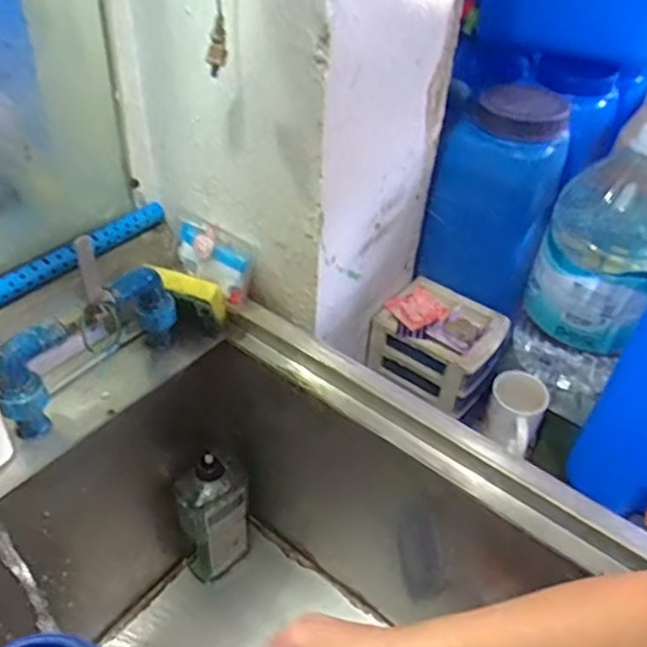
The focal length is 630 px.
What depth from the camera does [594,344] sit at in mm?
942

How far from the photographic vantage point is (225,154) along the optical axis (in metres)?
0.70

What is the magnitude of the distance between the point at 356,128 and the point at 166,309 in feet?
0.95

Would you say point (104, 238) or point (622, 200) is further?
point (622, 200)

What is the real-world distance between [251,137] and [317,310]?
21.4cm

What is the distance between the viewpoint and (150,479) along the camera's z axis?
2.883 ft

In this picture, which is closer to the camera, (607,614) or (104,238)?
(607,614)

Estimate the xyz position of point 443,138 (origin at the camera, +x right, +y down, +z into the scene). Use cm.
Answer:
(16.3, -25.0, 83.9)

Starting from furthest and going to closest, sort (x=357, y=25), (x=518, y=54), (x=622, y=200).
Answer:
(x=518, y=54) → (x=622, y=200) → (x=357, y=25)

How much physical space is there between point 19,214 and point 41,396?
0.20m

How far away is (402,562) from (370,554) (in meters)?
0.05

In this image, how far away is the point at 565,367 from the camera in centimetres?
105.3

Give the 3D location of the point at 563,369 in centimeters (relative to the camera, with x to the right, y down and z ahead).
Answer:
(41.3, 7.9, 105.2)

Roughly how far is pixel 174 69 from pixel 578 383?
79.6 centimetres

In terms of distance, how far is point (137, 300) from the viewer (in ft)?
2.32

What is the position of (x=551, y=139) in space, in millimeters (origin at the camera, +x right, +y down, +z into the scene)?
(306, -247, 822)

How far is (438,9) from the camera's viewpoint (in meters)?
0.67

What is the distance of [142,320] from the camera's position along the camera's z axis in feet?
2.35

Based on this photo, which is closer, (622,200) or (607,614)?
(607,614)

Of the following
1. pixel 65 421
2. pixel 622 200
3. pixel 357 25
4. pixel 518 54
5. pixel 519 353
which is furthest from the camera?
pixel 519 353

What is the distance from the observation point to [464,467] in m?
0.64

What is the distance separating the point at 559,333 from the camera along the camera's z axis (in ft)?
3.15

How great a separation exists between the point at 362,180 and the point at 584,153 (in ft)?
1.61
